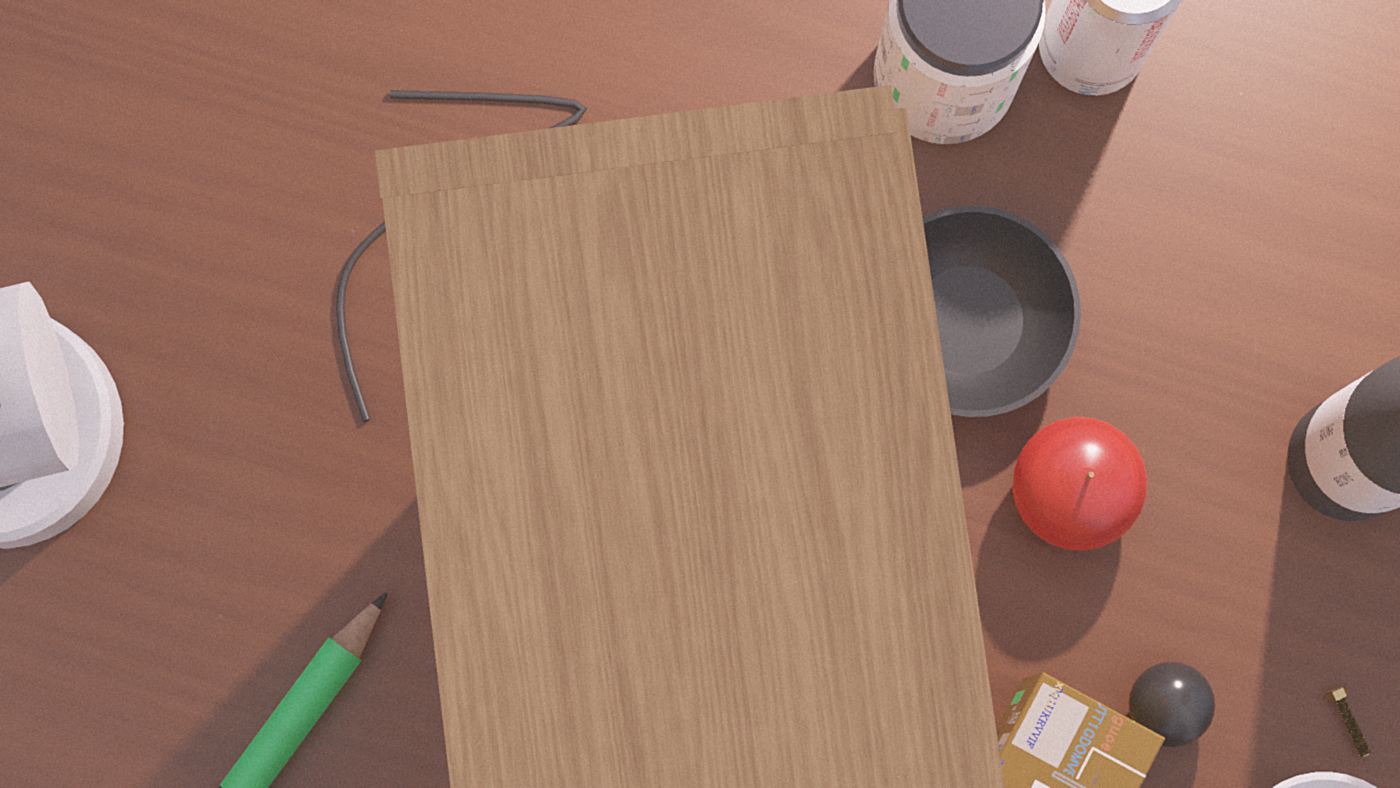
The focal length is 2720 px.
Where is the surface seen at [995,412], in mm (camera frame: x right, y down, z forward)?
(139, 9, 1279)

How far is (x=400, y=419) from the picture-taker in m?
1.310

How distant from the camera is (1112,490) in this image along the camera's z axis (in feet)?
4.096

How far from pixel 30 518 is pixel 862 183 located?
61.2 centimetres

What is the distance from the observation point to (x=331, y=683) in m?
1.275

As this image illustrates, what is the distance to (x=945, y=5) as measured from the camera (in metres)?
1.199

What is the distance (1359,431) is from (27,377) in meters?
0.571

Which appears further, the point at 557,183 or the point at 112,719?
the point at 112,719

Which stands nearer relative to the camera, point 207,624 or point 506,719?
point 506,719

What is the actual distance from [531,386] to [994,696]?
564 mm

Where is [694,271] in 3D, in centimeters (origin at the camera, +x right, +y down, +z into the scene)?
(-0.2, -3.5, 78.4)

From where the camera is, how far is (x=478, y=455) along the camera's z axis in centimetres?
77.6

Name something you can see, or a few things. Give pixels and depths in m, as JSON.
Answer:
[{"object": "bolt", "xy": [1348, 718], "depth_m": 1.283}, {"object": "bowl", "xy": [999, 308], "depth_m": 1.313}]

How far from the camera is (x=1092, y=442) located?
125.4 centimetres

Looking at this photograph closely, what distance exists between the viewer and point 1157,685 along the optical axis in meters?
1.256

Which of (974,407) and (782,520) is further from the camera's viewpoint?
(974,407)

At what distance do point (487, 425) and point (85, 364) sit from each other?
55.1cm

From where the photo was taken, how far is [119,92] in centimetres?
133.3
